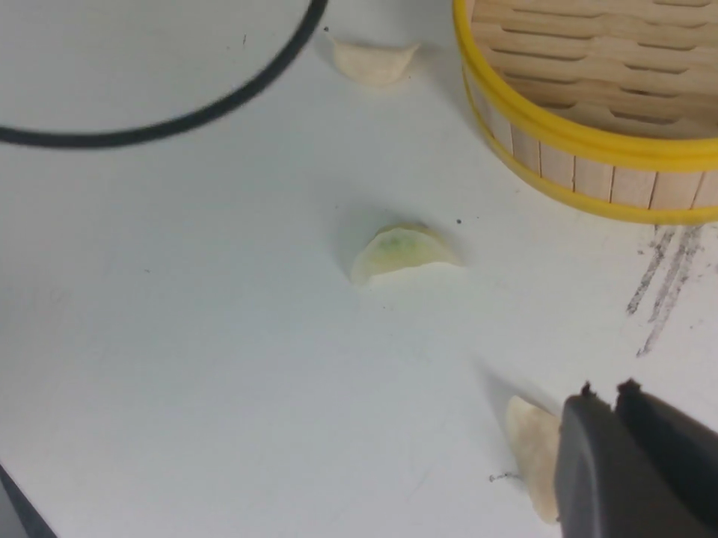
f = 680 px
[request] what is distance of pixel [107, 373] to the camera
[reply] 0.410 metres
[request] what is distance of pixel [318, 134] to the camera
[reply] 0.435 metres
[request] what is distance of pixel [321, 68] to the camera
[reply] 0.457 metres
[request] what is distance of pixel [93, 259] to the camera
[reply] 0.447 metres
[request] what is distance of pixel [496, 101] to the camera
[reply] 0.339 metres
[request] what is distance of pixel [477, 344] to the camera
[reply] 0.354 metres
